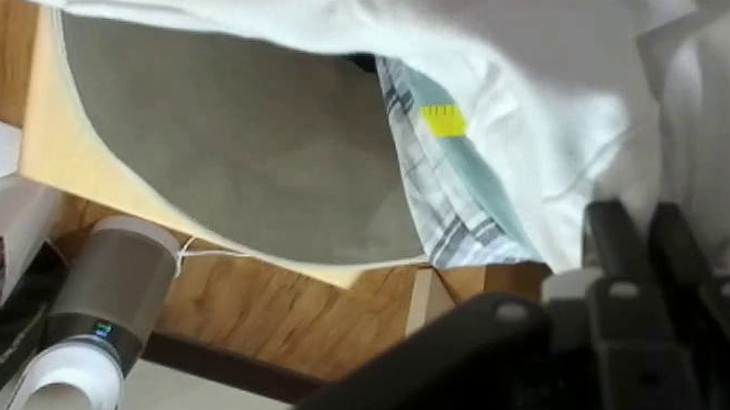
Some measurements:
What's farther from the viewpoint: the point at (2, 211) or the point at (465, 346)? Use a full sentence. Comparing the point at (2, 211) with the point at (465, 346), the object at greater depth is the point at (2, 211).
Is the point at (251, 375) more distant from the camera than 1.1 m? Yes.
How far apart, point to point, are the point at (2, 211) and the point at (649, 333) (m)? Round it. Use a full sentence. The distance of the point at (2, 211) from the point at (649, 333) is about 2.0 m.
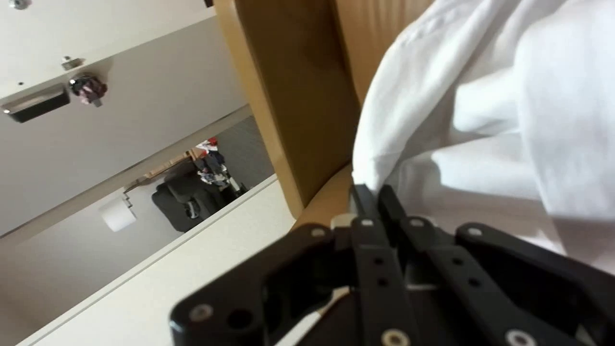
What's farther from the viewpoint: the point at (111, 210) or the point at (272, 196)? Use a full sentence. Comparing the point at (111, 210) with the point at (272, 196), the object at greater depth is the point at (111, 210).
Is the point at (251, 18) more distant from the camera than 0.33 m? Yes.
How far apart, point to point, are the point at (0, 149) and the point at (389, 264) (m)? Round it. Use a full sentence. The distance of the point at (0, 149) from the point at (389, 264) is about 1.6 m.
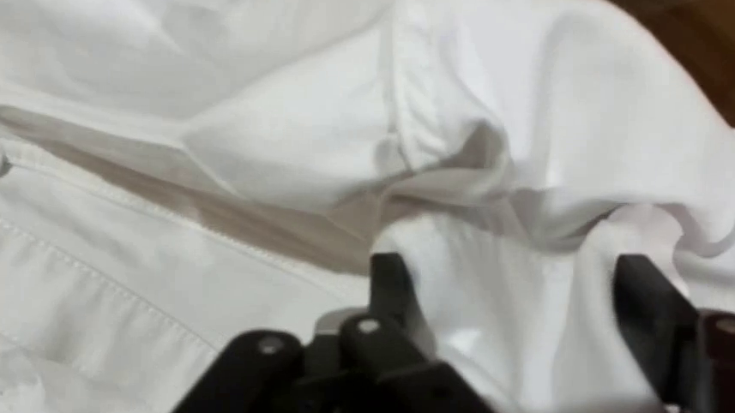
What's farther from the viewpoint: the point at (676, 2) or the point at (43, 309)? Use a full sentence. Comparing the point at (676, 2) with the point at (43, 309), the object at greater depth is the point at (676, 2).
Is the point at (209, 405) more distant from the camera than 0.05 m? Yes.
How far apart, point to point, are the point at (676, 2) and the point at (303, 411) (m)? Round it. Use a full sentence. The distance of the point at (676, 2) from the point at (303, 411) is about 0.8 m.
